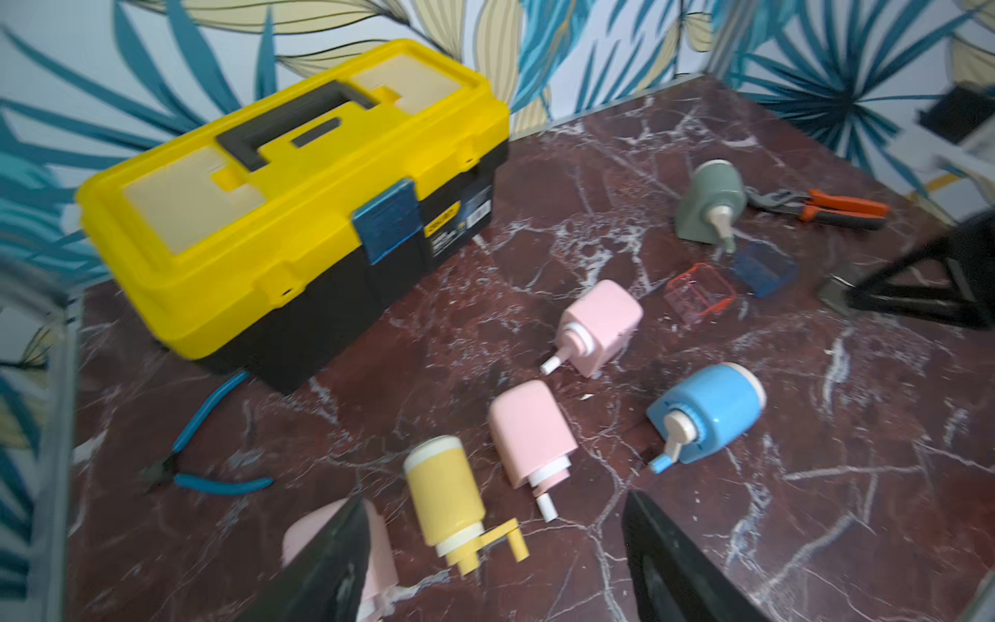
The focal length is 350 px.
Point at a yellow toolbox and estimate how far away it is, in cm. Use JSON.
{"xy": [290, 178], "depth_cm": 27.4}
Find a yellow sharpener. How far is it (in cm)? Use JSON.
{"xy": [443, 496], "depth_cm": 25.1}
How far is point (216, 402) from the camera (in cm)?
35.7
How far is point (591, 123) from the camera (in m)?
0.64
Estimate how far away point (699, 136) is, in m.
0.63
